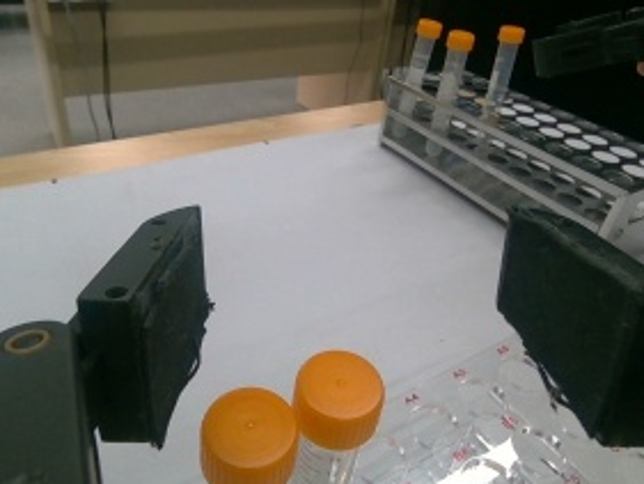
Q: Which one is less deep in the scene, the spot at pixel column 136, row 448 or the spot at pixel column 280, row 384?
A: The spot at pixel column 136, row 448.
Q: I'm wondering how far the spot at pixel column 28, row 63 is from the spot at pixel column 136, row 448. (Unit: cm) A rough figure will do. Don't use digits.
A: Three hundred ten centimetres.
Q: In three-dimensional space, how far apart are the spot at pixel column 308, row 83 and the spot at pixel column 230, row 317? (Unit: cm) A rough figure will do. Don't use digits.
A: Two hundred twenty-four centimetres.
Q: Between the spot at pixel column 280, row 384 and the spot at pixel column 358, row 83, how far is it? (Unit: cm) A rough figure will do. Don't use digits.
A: One hundred seventy-eight centimetres.
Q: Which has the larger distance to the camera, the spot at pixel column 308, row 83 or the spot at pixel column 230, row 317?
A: The spot at pixel column 308, row 83.
